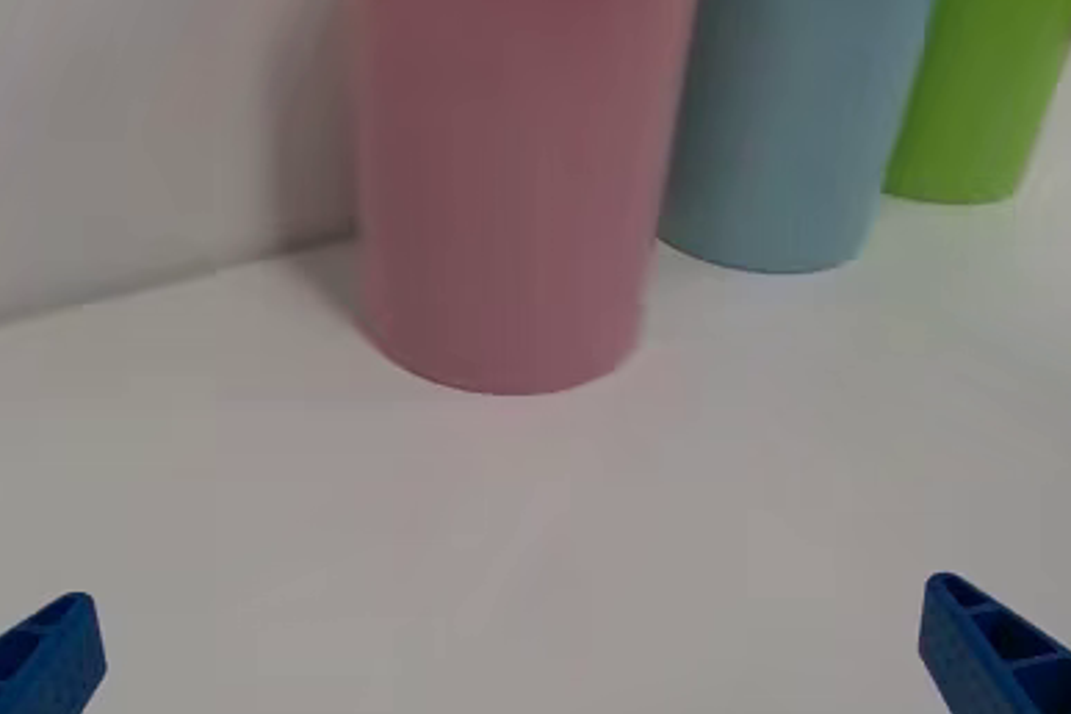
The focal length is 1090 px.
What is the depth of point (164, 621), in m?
0.403
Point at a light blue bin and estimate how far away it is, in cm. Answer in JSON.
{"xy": [801, 56], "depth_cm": 57.6}
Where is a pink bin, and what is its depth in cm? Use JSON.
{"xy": [521, 123], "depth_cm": 45.7}
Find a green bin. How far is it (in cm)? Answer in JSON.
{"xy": [1003, 12], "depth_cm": 66.2}
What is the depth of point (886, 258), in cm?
67.7
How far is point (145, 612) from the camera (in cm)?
40.7
